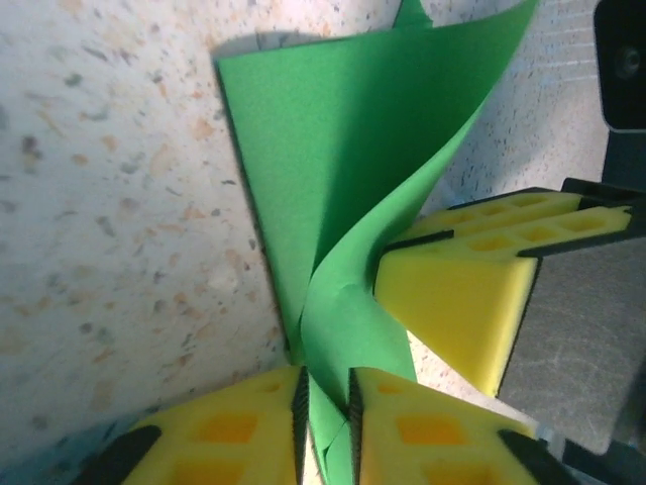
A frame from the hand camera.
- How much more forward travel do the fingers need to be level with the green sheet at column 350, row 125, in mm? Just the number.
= 27
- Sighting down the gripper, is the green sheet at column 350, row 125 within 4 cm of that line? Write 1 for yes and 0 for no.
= 0
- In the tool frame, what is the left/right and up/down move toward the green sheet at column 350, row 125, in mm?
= right 5, up 55
